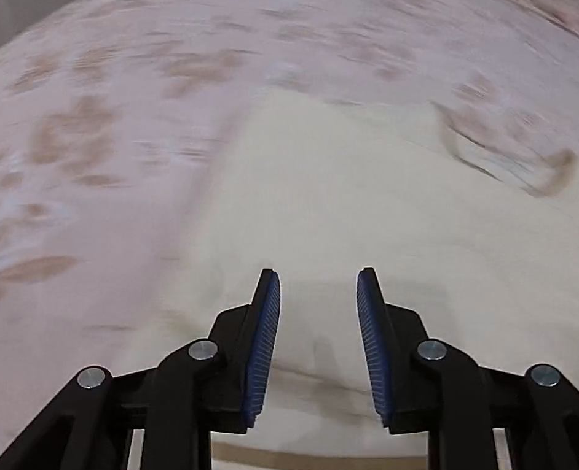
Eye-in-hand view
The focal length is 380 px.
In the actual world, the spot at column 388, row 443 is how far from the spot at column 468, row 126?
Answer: It's about 35.5 centimetres.
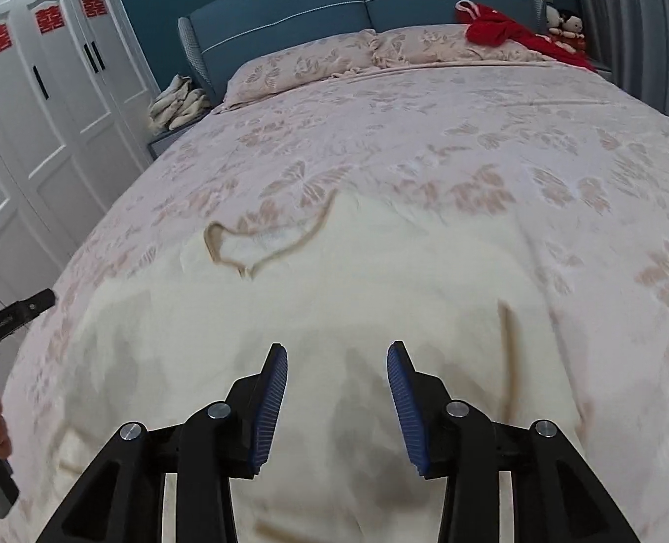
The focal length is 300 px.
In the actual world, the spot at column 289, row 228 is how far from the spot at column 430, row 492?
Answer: It's about 31.9 centimetres.
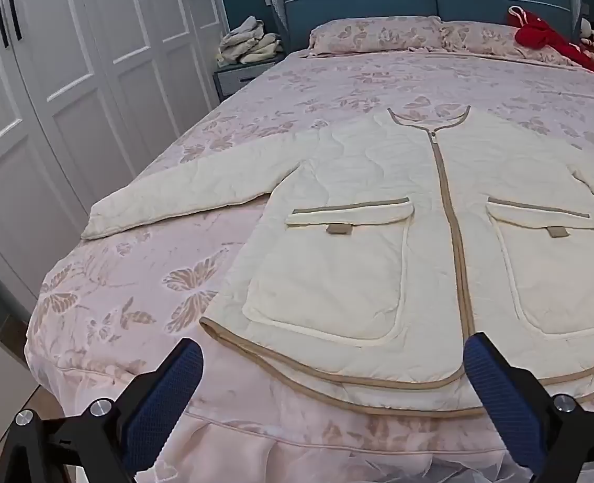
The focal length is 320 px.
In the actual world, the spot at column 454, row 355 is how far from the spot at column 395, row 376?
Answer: It's about 5.3 centimetres.
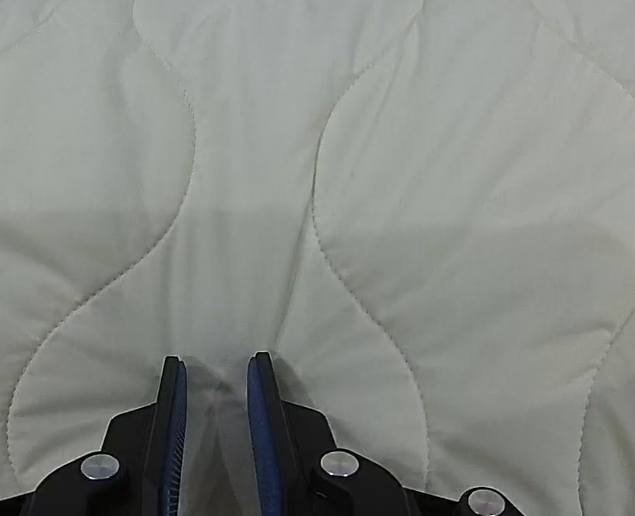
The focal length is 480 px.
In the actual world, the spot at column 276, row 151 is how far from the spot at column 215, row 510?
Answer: It's about 9.6 centimetres.
